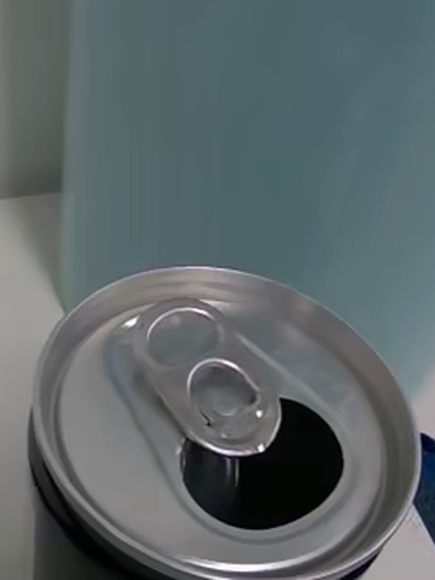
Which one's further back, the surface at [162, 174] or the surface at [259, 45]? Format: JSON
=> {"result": "surface at [162, 174]"}
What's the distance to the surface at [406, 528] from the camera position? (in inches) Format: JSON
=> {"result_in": 7.9}
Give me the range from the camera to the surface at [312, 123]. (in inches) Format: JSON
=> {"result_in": 5.7}
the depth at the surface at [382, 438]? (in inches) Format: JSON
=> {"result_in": 3.6}
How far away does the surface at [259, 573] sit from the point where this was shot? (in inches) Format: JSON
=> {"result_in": 3.0}
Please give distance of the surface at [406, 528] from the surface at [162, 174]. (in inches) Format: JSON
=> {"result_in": 4.8}
